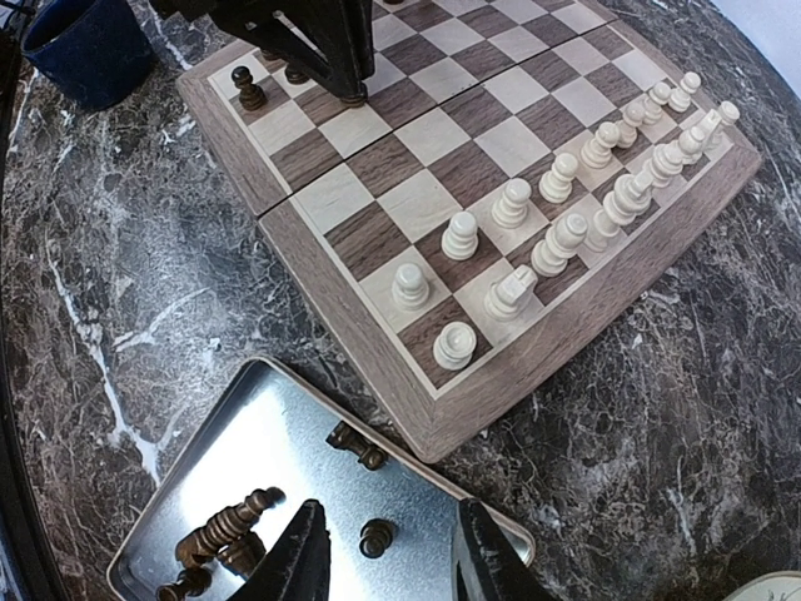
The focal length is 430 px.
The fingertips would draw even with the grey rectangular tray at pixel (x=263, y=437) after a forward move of 9 cm.
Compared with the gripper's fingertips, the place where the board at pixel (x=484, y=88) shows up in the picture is higher.
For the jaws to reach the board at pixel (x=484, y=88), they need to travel 5 cm right, 10 cm up and 19 cm forward.
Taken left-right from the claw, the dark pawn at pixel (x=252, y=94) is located 8 cm left.
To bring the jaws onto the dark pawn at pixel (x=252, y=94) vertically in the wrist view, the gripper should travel 10 cm up.
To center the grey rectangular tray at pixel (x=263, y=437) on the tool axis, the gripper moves 6 cm left and 6 cm down.
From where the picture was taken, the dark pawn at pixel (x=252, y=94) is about 22 cm away.
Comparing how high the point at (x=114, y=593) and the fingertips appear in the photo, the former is lower.
